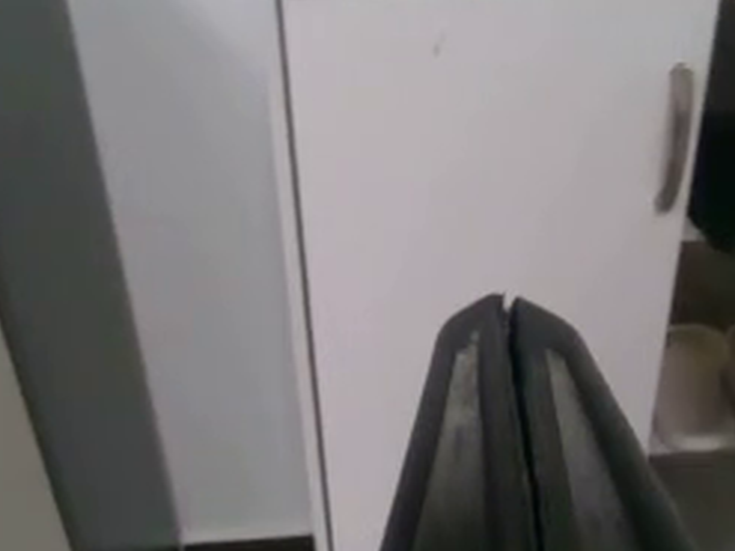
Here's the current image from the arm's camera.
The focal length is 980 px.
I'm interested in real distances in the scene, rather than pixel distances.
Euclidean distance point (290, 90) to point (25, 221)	207 millimetres
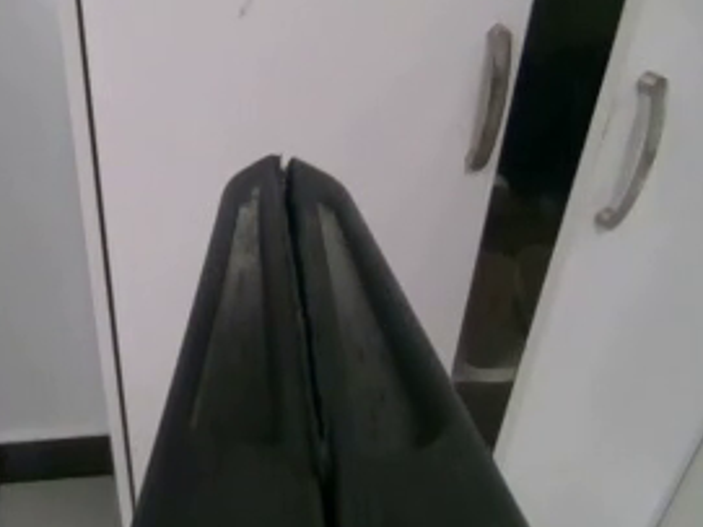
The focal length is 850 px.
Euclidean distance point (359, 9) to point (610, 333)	300 millimetres
